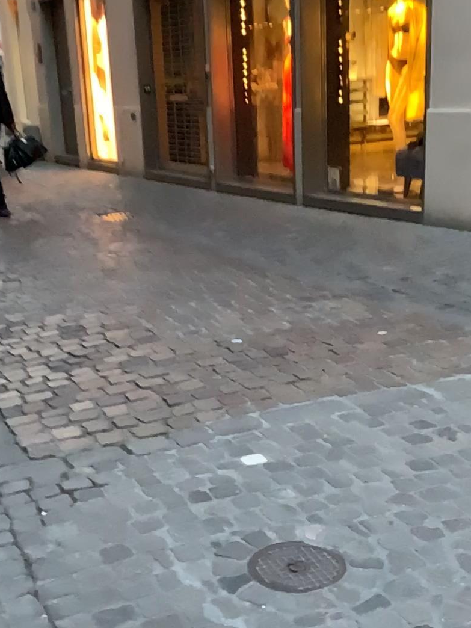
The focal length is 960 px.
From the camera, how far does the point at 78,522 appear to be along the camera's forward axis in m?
2.80

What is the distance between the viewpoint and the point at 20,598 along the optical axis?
2385mm

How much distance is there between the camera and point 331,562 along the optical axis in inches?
97.3

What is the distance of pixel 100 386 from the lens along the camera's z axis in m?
4.00

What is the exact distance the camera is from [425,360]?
4134 mm

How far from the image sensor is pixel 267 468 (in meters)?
3.09

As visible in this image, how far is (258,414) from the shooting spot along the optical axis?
3.58m

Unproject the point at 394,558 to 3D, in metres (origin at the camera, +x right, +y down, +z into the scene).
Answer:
(0.41, 0.64, 2.47)

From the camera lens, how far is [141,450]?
3.30 m

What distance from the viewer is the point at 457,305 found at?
5017 mm
